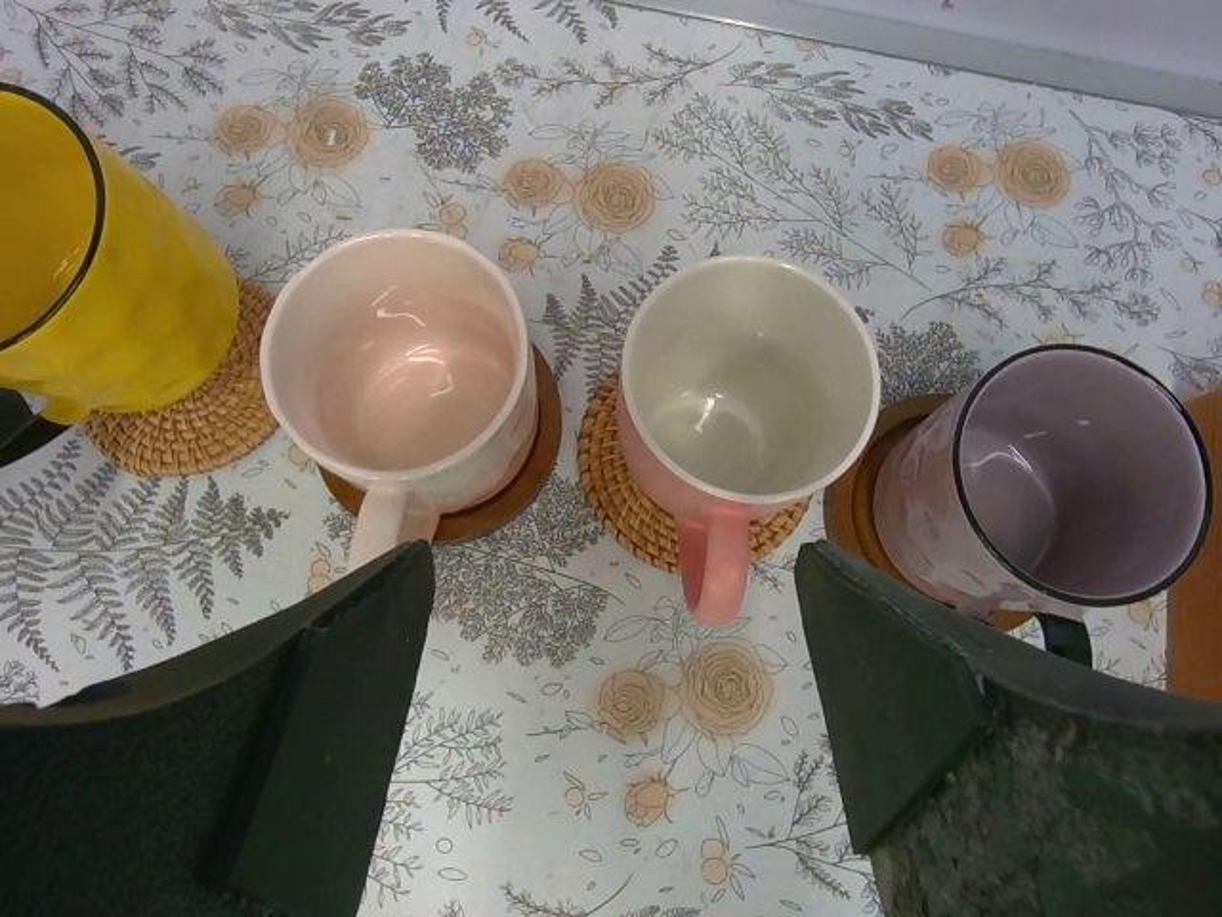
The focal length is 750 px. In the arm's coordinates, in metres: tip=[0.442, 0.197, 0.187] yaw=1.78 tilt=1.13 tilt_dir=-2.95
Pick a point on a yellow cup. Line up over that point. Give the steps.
Yellow cup: at (121, 287)
Where the gripper would land: (604, 615)
Offset right in the image ≈ -0.150 m
Offset up in the image ≈ 0.090 m
Image right, in the arm's axes = (cos(yaw), sin(yaw)) = (cos(1.78), sin(1.78)) = (-0.208, 0.978)
Image up, in the arm's axes = (-sin(yaw), cos(yaw)) = (-0.978, -0.208)
Move = offset right × image right + offset up × image up = -0.150 × (-0.208, 0.978) + 0.090 × (-0.978, -0.208) = (-0.057, -0.165) m
Goal = tip + move = (0.442, 0.197) + (-0.057, -0.165) = (0.385, 0.032) m
Length of the move = √((-0.057)² + (-0.165)²) = 0.175 m
Lined up before the move (within 0.02 m)? 0.175 ≥ 0.02, so no
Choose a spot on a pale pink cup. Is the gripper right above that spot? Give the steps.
Pale pink cup: at (749, 371)
Where the gripper would land: (604, 615)
Offset right in the image ≈ 0.059 m
Offset up in the image ≈ 0.096 m
Image right, in the arm's axes = (cos(yaw), sin(yaw)) = (cos(1.78), sin(1.78)) = (-0.208, 0.978)
Image up, in the arm's axes = (-sin(yaw), cos(yaw)) = (-0.978, -0.208)
Move = offset right × image right + offset up × image up = 0.059 × (-0.208, 0.978) + 0.096 × (-0.978, -0.208) = (-0.106, 0.038) m
Goal = tip + move = (0.442, 0.197) + (-0.106, 0.038) = (0.336, 0.235) m
Length of the move = √((-0.106)² + 0.038²) = 0.113 m
Lined up (within 0.02 m)? 0.113 ≥ 0.02, so no
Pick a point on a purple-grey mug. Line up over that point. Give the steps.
Purple-grey mug: at (1051, 491)
Where the gripper would land: (604, 615)
Offset right in the image ≈ 0.190 m
Offset up in the image ≈ 0.050 m
Image right, in the arm's axes = (cos(yaw), sin(yaw)) = (cos(1.78), sin(1.78)) = (-0.208, 0.978)
Image up, in the arm's axes = (-sin(yaw), cos(yaw)) = (-0.978, -0.208)
Move = offset right × image right + offset up × image up = 0.190 × (-0.208, 0.978) + 0.050 × (-0.978, -0.208) = (-0.088, 0.175) m
Goal = tip + move = (0.442, 0.197) + (-0.088, 0.175) = (0.354, 0.372) m
Length of the move = √((-0.088)² + 0.175²) = 0.196 m
Lined up before the move (within 0.02 m)? 0.196 ≥ 0.02, so no
